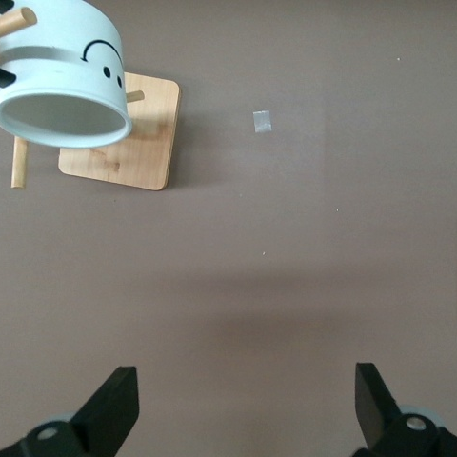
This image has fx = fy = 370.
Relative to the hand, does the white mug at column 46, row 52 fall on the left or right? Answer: left
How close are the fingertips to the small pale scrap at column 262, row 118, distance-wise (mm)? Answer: 443 mm
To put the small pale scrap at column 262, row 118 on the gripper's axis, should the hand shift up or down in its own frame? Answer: up
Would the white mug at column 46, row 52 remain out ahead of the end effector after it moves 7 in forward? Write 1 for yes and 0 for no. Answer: 0
